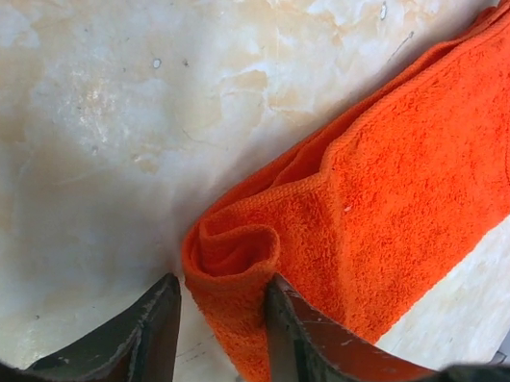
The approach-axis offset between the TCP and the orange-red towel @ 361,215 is 4 centimeters.
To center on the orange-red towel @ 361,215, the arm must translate right.
